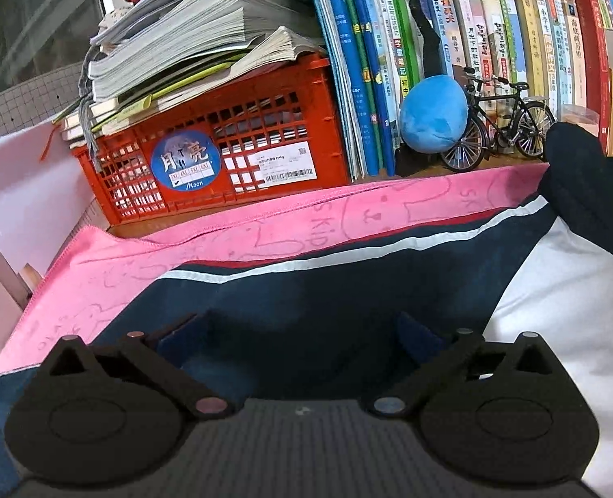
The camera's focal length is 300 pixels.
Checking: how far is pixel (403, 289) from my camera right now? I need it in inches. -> 6.1 inches
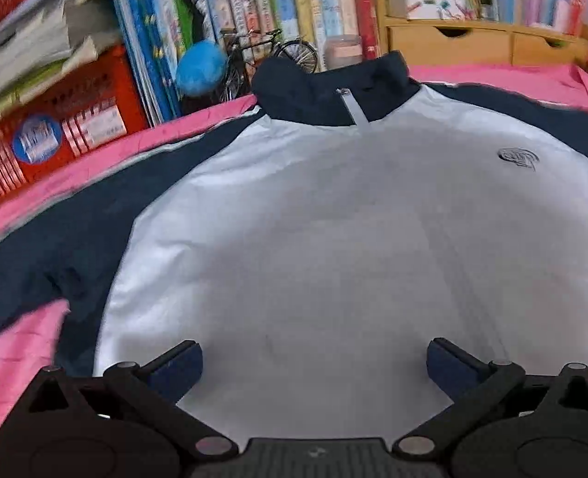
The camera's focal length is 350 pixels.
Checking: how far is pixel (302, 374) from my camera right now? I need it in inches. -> 5.2 inches
